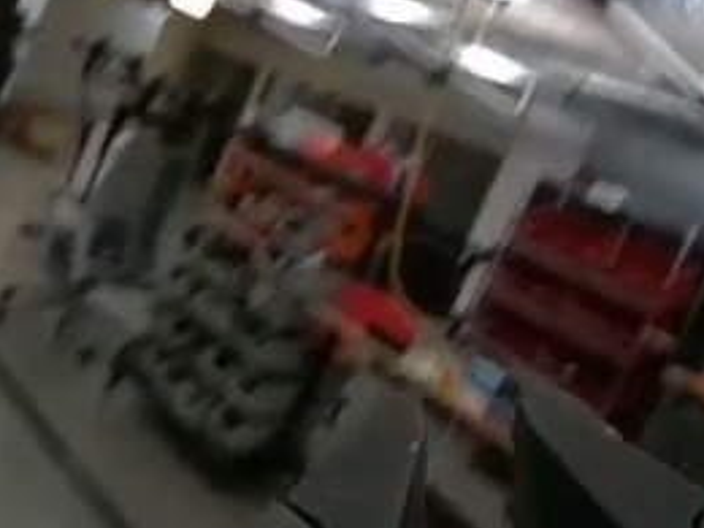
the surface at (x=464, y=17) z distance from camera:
525.0 centimeters
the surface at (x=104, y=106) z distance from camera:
496.1 centimeters
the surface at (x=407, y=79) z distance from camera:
519.9 centimeters
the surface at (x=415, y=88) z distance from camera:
517.5 centimeters
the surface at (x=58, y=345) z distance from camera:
394.9 centimeters
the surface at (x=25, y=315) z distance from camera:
414.5 centimeters
